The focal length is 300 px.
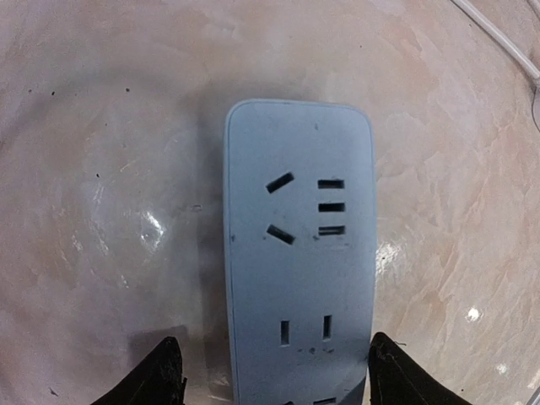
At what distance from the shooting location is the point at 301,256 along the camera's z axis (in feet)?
0.260

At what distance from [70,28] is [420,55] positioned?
0.510 ft

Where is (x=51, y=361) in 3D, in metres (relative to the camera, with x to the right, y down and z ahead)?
(-0.092, 0.066, 0.088)

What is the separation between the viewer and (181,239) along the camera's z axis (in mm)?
99

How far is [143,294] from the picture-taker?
3.80 inches

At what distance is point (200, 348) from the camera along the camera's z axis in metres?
0.101

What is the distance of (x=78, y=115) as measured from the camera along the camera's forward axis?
9.1cm

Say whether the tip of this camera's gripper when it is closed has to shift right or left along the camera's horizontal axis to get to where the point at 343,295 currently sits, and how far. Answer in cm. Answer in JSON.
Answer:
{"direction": "right", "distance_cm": 2.0}

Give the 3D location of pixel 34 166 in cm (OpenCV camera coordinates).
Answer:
(-8.9, -1.4, 8.7)

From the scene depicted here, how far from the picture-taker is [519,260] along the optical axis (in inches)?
5.31

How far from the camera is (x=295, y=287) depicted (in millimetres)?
79

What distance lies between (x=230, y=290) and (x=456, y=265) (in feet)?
0.364

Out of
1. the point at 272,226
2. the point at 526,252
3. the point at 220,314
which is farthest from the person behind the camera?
the point at 526,252

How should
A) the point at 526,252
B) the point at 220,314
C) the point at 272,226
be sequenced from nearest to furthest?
the point at 272,226, the point at 220,314, the point at 526,252

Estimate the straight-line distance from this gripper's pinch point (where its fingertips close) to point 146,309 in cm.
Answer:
4.8

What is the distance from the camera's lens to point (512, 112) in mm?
132

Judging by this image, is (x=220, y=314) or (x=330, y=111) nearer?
(x=330, y=111)

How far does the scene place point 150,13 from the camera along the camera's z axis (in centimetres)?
9.4

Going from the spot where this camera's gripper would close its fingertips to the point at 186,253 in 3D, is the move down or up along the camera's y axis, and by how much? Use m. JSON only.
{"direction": "up", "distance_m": 0.033}

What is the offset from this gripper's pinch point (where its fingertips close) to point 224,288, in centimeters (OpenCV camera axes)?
(-1.8, -2.1, 0.8)

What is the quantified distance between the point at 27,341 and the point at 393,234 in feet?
0.531

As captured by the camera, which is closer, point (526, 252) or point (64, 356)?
point (64, 356)

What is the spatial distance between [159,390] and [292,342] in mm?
39

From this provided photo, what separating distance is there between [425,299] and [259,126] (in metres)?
0.107

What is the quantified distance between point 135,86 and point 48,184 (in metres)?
0.049

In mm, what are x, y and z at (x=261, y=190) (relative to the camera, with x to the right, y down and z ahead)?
(-3, -3, 77)

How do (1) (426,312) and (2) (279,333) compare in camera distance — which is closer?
(2) (279,333)
